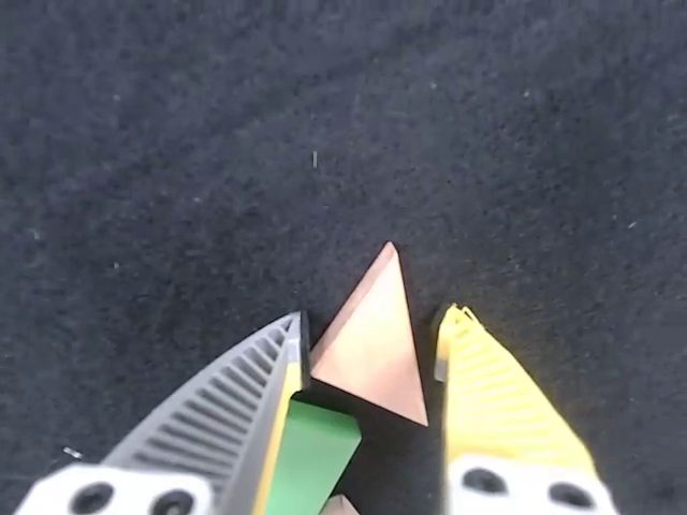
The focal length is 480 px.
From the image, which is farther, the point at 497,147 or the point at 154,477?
the point at 497,147

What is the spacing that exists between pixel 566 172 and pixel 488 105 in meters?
0.028

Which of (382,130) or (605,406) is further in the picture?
(605,406)

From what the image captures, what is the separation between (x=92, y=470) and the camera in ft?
0.244

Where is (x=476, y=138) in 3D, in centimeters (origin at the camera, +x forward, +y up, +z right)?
(12.0, 3.0, 3.3)

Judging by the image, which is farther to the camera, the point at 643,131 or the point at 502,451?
the point at 643,131

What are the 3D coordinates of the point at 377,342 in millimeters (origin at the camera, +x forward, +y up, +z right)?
(132, -23, 10)

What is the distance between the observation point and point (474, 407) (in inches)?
3.72

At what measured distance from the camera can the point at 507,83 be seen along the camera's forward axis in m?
0.117

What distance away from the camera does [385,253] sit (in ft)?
0.420

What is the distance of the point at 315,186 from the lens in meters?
0.120

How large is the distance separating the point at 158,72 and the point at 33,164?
3.6 cm

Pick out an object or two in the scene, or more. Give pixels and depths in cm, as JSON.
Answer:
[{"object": "green square", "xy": [306, 462], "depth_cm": 13.9}, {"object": "tan triangle", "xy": [370, 343], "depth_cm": 13.2}]

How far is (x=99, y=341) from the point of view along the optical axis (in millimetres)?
128

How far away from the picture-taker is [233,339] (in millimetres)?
132

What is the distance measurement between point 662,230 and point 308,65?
0.348 ft

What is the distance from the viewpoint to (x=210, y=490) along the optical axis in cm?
7.4

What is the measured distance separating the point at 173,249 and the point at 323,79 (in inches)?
2.18
